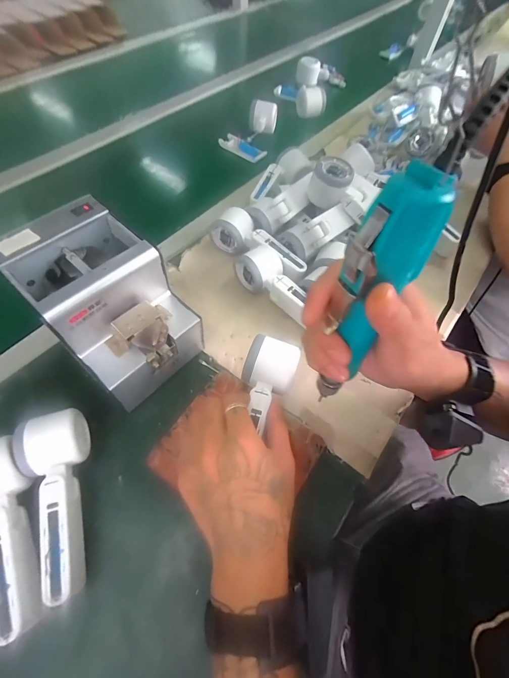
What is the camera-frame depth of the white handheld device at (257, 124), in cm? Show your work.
Edge pixels: (276, 104), (232, 153)
True span across the line of sight ≈ 14.4 cm
Apparent span = √((276 - 232)² + (153 - 104)²) = 66 px
Focal length ≈ 320 px
Depth = focal length · true span / apparent span = 320 · 14.4 / 66 = 69.8 cm
